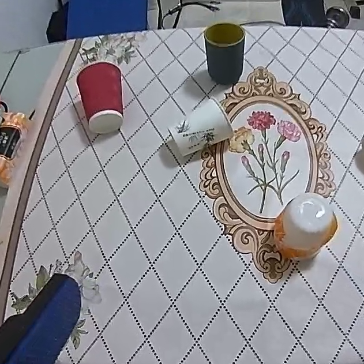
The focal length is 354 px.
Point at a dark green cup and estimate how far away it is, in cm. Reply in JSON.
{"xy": [224, 52], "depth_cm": 58.7}
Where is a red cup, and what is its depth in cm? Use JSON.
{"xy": [101, 97], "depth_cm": 57.1}
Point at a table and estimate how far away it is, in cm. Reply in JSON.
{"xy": [160, 219], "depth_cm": 52.8}
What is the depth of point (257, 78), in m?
0.67
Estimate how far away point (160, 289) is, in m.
0.47
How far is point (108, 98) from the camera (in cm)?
57.4
